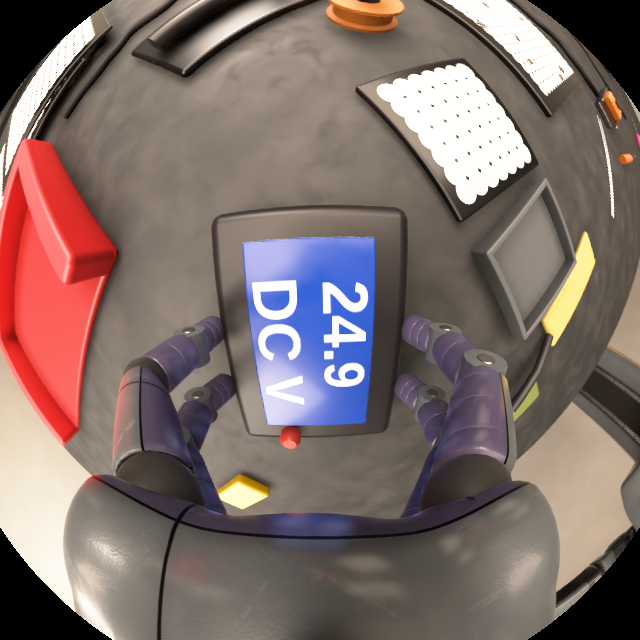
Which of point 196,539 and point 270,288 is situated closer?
point 196,539

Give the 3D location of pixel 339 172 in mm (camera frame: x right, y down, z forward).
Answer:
(13, -100, 133)

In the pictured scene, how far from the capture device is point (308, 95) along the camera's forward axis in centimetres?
11.1

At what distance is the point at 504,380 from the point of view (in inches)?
2.49

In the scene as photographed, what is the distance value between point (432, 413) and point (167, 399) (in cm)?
12.9

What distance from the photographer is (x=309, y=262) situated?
12.3 centimetres

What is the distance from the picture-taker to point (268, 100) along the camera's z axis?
0.366 ft

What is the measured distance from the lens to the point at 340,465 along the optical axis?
0.218 m

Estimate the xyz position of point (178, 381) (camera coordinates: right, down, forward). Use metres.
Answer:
(-0.065, 0.028, 0.090)

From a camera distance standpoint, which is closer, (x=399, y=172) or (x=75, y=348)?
(x=399, y=172)

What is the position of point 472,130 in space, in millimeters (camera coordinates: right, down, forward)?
(121, -151, 109)

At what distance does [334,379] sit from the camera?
0.478ft

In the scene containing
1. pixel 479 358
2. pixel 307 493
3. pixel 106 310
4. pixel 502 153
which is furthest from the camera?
pixel 307 493

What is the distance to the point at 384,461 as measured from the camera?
21.8 centimetres

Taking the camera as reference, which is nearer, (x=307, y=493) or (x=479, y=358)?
(x=479, y=358)

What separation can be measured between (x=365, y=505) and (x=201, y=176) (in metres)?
0.424

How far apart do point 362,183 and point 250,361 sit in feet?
0.462

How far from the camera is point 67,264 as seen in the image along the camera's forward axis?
88 millimetres

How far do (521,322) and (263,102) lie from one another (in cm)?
27.3

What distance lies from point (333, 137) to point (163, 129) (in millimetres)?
144

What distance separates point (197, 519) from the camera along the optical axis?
24 mm

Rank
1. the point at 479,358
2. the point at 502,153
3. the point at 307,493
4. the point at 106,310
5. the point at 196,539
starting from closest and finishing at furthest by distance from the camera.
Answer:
the point at 196,539 → the point at 479,358 → the point at 502,153 → the point at 106,310 → the point at 307,493

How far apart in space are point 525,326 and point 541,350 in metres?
0.056
